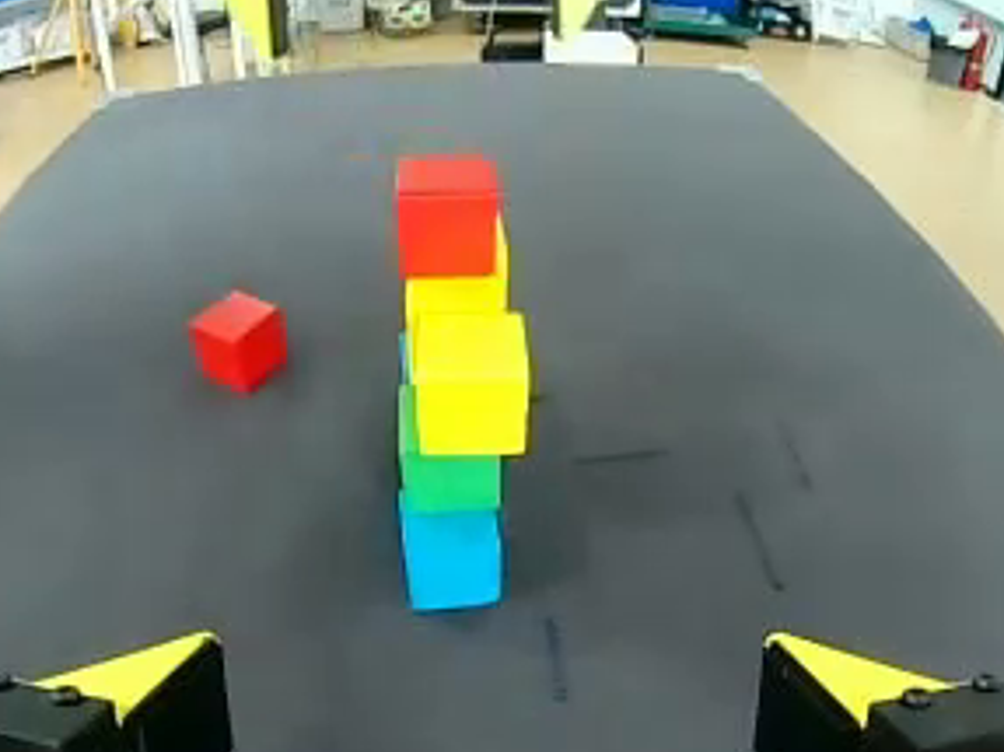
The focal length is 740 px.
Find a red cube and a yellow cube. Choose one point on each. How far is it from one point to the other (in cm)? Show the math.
Red cube: pixel (236, 334), depth: about 30.5 cm
Yellow cube: pixel (470, 358), depth: about 20.1 cm
Offset across the image: about 11.1 cm
Depth offset = 30.5 - 20.1 = 10.4 cm
Straight-line distance = sqrt(offset across the image^2 + depth offset^2) = sqrt(11.1^2 + 10.4^2) = 15.2 cm
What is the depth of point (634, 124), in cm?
57.4
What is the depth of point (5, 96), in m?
3.165
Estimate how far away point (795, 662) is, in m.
0.092
